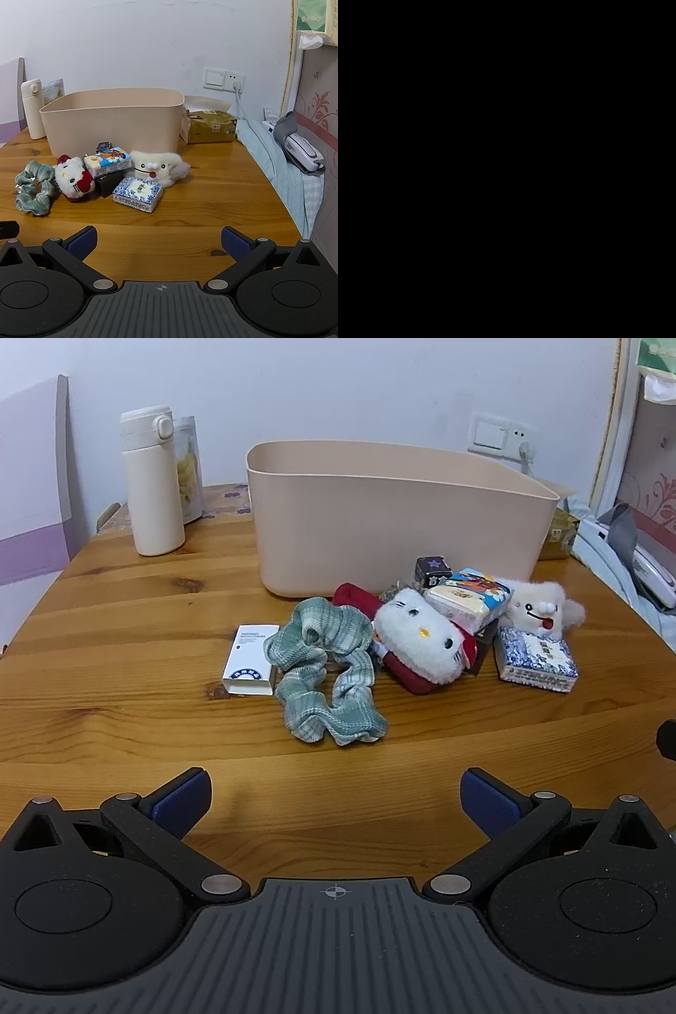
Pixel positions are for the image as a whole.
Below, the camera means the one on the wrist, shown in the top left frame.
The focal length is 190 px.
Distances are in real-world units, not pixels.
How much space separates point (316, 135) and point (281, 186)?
1.103 feet

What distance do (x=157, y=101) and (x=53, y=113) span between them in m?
0.270

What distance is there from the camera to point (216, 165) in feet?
1.290

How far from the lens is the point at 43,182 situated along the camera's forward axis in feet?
0.860

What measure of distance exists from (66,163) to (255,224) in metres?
0.302

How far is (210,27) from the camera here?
599 mm

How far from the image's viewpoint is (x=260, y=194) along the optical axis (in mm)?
319

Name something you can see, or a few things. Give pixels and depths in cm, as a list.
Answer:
- pink bin [114, 122]: 31.8 cm

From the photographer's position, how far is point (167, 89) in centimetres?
47.2

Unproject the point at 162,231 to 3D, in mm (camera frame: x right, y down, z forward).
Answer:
(-8, 82, 245)

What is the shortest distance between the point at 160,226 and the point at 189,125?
0.264 metres

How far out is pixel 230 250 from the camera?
115 mm

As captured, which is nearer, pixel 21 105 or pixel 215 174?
pixel 215 174

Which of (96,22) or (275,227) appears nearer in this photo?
(275,227)

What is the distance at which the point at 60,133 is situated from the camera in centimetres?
32.7

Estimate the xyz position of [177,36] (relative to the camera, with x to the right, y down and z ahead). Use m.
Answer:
(0.040, -0.511, 0.620)

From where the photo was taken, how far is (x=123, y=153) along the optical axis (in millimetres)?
307

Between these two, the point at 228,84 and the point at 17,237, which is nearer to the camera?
the point at 17,237
